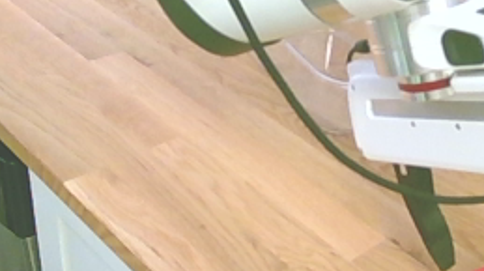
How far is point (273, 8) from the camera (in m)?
0.410
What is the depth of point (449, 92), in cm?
48.7
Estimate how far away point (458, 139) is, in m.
0.498
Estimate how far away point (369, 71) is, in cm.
55.2
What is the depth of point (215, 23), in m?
0.434
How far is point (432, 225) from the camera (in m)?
0.579
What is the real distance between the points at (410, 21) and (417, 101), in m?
0.076
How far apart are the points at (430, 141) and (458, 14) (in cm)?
10.1
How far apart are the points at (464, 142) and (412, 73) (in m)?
0.062
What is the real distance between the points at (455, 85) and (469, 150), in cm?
5.2
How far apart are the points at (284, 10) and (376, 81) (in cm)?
15.6
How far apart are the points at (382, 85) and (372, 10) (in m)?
0.149
